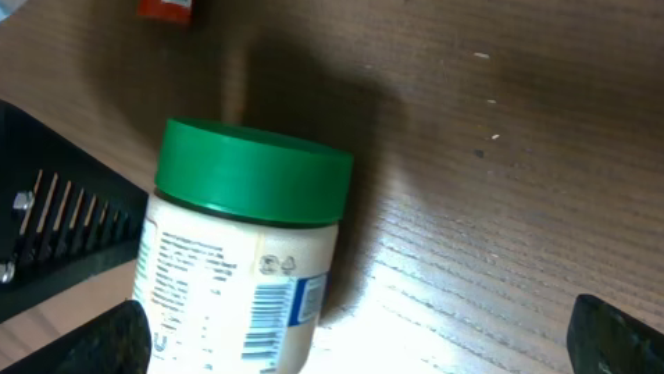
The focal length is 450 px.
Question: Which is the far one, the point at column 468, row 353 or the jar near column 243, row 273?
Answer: point at column 468, row 353

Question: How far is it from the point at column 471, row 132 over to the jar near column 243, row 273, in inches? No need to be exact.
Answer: 4

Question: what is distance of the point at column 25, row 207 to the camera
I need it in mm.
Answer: 128

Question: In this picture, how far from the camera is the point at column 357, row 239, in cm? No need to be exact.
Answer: 19

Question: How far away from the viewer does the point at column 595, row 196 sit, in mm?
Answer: 156

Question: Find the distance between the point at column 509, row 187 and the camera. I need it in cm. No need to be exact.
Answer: 17

